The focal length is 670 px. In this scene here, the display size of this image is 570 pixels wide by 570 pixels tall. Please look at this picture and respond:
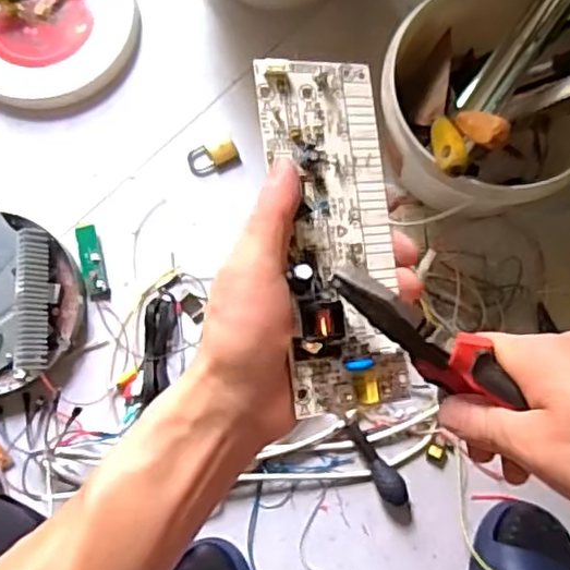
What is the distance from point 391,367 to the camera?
0.37 m

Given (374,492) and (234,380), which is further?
(374,492)

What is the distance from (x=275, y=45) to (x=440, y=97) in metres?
0.26

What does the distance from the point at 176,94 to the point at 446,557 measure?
0.62 meters

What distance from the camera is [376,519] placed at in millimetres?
744

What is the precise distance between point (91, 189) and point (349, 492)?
1.502 ft

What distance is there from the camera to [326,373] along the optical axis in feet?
1.17

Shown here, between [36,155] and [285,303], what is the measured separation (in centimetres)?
57.2

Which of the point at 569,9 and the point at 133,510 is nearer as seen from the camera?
the point at 133,510

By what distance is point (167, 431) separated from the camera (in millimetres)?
324

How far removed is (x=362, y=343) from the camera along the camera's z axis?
36.4 centimetres

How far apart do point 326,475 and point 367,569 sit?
10.9 cm

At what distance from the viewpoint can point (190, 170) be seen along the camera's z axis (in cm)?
81.4

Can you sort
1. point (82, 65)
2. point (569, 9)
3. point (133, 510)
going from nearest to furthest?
1. point (133, 510)
2. point (569, 9)
3. point (82, 65)

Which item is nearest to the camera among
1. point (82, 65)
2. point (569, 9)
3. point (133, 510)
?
point (133, 510)

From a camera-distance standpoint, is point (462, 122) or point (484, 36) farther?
point (484, 36)

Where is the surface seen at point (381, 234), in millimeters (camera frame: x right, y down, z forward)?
(55, -28, 376)

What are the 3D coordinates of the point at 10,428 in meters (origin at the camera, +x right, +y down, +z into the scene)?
(-0.298, 0.157, 0.760)

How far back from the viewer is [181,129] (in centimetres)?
82.6

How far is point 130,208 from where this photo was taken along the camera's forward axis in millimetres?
805

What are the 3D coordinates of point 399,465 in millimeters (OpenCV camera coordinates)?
(128, 200, 742)

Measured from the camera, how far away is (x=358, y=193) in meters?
0.37

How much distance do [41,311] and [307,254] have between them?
497mm
